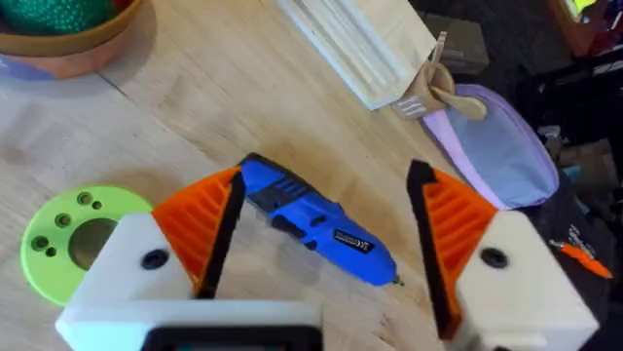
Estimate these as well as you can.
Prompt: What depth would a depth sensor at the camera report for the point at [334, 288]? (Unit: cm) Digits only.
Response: 38.3

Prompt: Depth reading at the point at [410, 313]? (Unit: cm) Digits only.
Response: 43.2

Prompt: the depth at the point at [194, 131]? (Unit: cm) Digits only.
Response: 33.3

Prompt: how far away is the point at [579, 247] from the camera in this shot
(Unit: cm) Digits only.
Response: 53.5

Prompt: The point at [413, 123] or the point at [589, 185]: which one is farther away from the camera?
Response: point at [589, 185]

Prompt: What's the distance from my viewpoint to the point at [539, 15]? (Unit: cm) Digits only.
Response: 258.7

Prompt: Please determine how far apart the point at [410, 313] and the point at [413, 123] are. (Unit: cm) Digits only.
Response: 24.9

